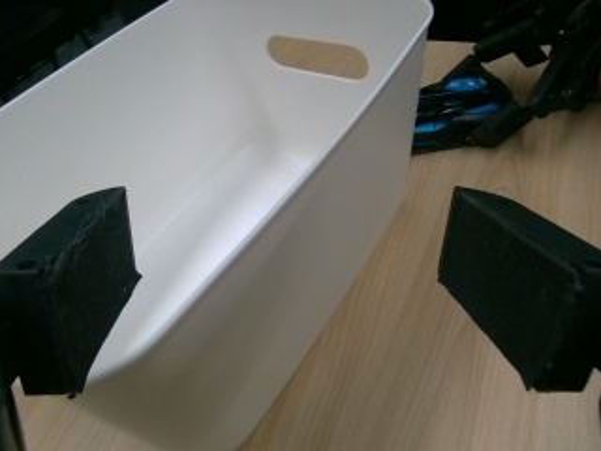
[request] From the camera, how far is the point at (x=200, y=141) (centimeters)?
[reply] 34.2 cm, roughly.
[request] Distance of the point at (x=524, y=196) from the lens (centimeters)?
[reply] Roughly 31.5 cm.
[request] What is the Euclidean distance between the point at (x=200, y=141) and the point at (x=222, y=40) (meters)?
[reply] About 0.083 m apart.
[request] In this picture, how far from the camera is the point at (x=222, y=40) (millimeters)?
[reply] The camera is 315 mm from the point at (x=222, y=40).
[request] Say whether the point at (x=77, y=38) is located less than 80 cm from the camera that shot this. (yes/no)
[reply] No.
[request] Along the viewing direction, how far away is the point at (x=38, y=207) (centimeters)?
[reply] It's roughly 23.5 cm from the lens.
